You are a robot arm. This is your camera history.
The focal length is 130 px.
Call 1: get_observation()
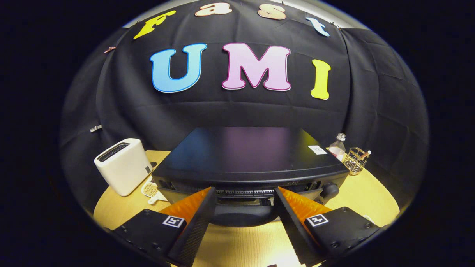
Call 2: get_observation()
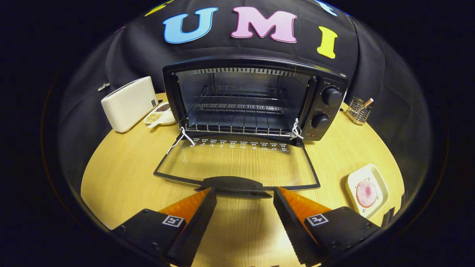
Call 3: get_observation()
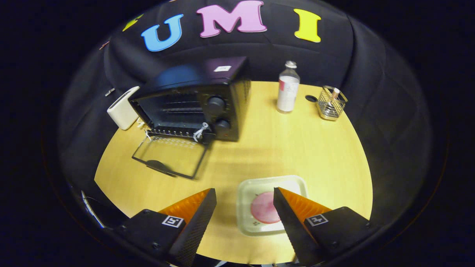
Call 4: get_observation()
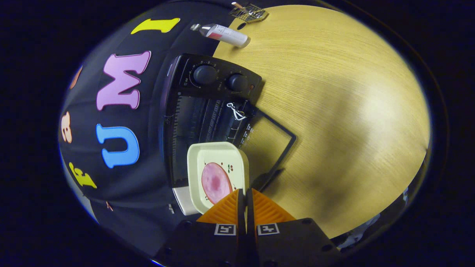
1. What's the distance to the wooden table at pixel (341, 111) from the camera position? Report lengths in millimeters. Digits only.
132
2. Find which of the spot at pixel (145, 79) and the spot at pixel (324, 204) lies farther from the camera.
spot at pixel (145, 79)
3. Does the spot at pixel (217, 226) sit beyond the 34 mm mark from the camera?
yes
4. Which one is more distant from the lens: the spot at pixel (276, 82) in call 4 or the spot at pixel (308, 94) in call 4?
spot at pixel (276, 82) in call 4
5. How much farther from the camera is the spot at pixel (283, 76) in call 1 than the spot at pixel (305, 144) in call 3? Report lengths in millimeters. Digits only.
271
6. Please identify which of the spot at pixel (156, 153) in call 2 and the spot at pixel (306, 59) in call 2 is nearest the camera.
spot at pixel (156, 153) in call 2
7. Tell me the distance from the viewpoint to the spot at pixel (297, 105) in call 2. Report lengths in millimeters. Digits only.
234
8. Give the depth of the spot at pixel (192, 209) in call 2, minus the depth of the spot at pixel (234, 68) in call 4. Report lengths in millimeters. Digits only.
-103
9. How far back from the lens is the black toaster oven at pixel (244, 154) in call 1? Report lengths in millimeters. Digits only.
208
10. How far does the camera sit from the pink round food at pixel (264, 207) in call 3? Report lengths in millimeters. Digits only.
211
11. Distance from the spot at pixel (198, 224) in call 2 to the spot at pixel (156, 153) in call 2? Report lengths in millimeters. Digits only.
253
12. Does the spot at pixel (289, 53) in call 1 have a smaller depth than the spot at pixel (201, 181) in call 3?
no
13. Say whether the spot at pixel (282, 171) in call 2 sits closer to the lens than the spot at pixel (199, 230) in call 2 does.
no
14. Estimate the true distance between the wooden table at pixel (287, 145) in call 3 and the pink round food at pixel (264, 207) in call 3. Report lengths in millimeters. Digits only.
190
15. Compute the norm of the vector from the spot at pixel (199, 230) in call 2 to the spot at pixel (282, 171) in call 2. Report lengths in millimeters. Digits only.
201
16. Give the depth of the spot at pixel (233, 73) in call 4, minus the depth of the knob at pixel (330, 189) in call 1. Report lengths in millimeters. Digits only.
57
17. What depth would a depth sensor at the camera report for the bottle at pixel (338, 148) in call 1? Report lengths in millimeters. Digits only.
311
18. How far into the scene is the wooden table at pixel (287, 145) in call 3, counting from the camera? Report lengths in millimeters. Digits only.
320
